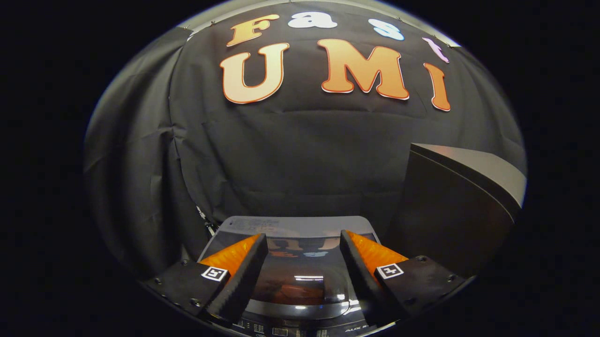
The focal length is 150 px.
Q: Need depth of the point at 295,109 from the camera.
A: 53.3 centimetres
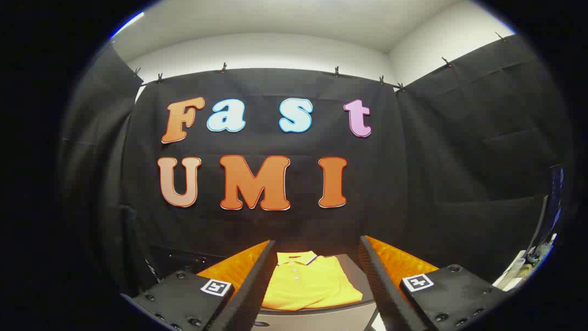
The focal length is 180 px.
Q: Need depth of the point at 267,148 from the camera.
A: 104.5 centimetres
